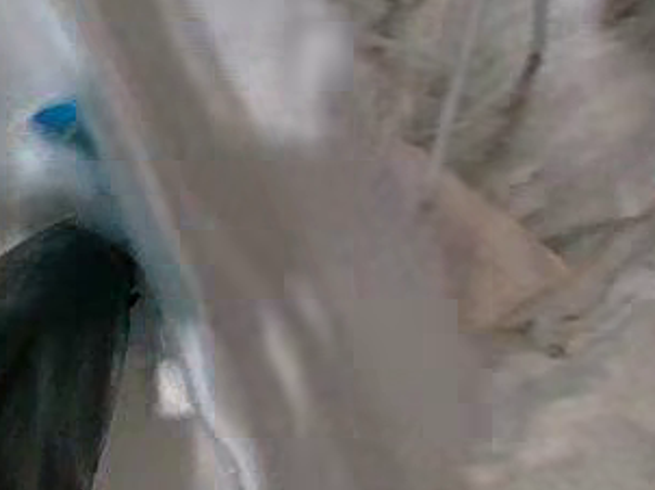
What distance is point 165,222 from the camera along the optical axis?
9.4cm

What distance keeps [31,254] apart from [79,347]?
12 millimetres

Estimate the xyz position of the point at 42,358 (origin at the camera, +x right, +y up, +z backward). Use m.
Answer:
(-0.024, -0.010, -0.074)

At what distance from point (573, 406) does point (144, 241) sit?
877mm

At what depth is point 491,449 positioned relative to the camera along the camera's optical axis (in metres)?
0.88

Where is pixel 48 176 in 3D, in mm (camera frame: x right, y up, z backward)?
(-30, 7, -94)

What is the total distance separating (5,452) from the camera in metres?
0.07

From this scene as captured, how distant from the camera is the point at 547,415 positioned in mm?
903

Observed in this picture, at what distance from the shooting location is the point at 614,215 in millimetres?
1087

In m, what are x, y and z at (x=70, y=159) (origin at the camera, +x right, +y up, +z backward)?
(-0.027, 0.009, -0.094)

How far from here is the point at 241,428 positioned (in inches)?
4.37

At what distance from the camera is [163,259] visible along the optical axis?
3.67 inches

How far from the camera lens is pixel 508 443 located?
885mm

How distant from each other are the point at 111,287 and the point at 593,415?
2.889 ft

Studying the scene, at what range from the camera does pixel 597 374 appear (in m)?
0.93
